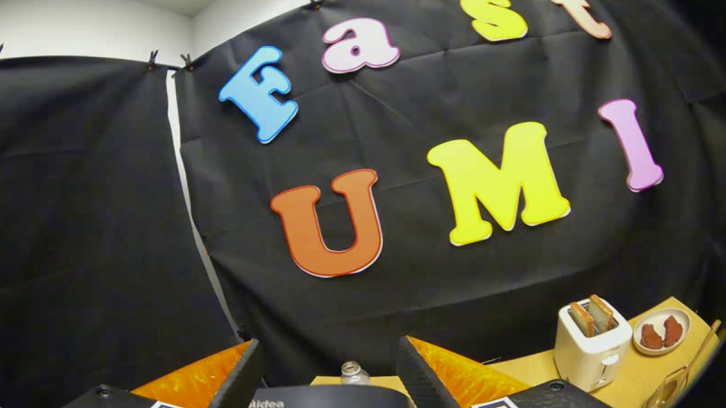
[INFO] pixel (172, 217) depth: 31 inches
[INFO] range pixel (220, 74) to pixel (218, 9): 33 inches
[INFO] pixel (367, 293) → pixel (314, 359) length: 12 inches
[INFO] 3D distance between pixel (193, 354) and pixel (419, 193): 36 inches
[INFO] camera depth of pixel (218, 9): 45 inches
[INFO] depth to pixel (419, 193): 29 inches
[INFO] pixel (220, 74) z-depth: 34 inches
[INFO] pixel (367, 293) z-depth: 29 inches
